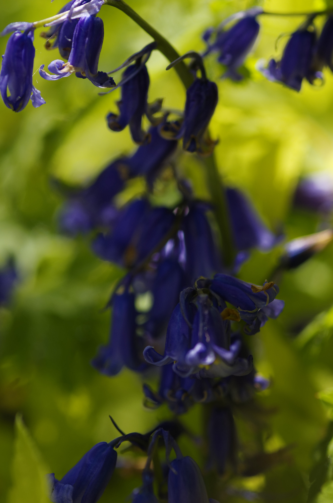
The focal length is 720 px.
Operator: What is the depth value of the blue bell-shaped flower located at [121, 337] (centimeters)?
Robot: 16.6 cm
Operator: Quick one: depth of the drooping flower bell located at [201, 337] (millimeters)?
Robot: 131 mm
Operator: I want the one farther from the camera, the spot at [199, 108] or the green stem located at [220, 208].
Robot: the green stem located at [220, 208]
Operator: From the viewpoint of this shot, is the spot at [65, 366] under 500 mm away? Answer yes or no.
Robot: yes
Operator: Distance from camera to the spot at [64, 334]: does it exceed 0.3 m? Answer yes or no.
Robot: no
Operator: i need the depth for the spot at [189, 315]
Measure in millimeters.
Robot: 135 mm
